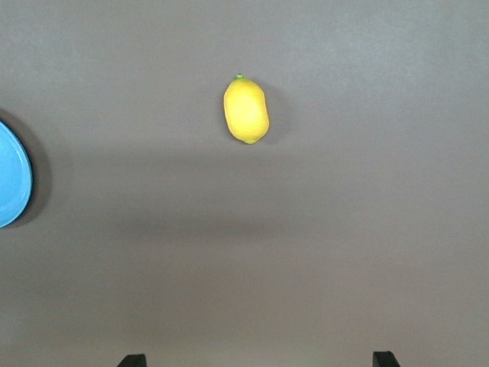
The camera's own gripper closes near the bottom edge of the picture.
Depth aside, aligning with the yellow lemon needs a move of 4.2 centimetres left and 17.0 centimetres up.
